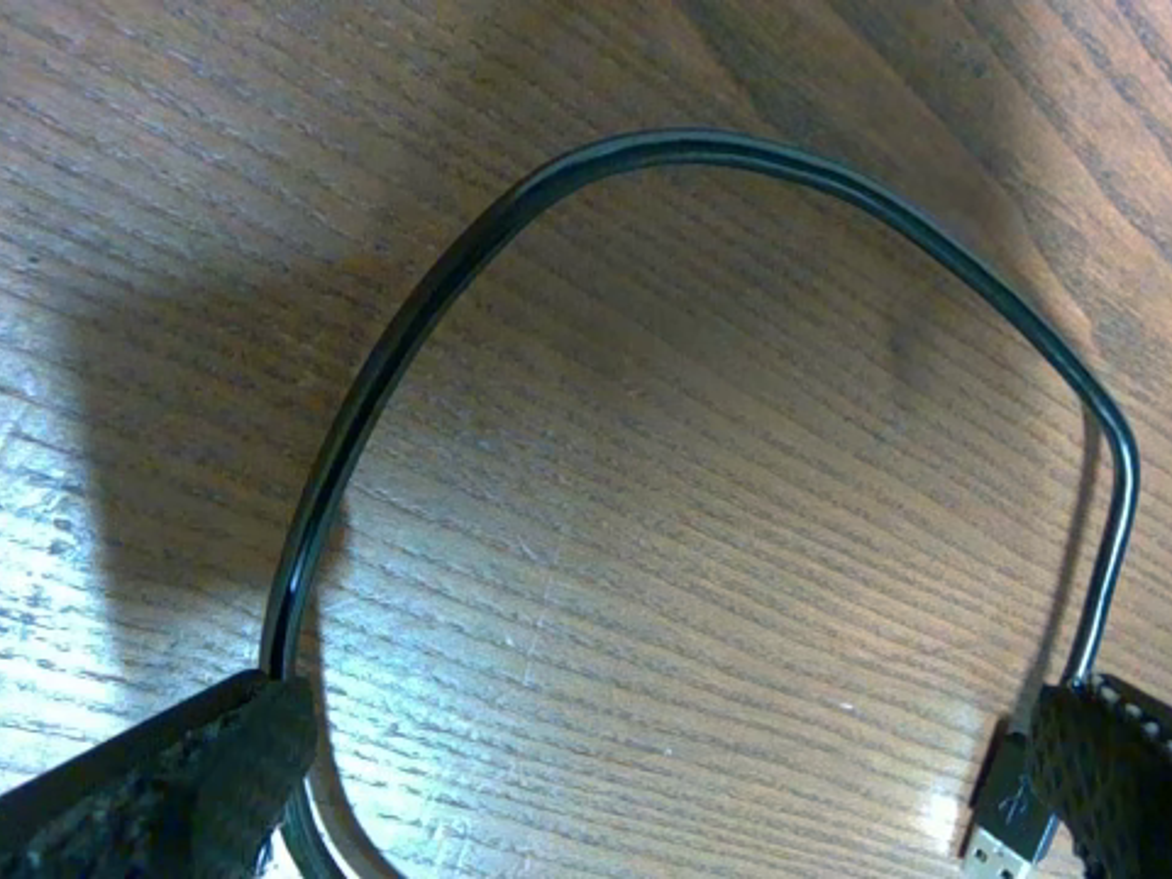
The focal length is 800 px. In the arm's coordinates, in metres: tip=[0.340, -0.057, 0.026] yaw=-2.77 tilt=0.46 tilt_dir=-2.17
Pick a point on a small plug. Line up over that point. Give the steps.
Small plug: at (1016, 826)
Where the gripper would land: (586, 606)
Offset right in the image ≈ 0.089 m
Offset up in the image ≈ -0.059 m
Image right, in the arm's axes = (cos(yaw), sin(yaw)) = (cos(-2.77), sin(-2.77)) = (-0.932, -0.363)
Image up, in the arm's axes = (-sin(yaw), cos(yaw)) = (0.363, -0.932)
Move = offset right × image right + offset up × image up = 0.089 × (-0.932, -0.363) + (-0.059) × (0.363, -0.932) = (-0.104, 0.023) m
Goal = tip + move = (0.340, -0.057) + (-0.104, 0.023) = (0.236, -0.034) m
Length of the move = √((-0.104)² + 0.023²) = 0.107 m
Lined up before the move (within 0.02 m)? 0.107 ≥ 0.02, so no
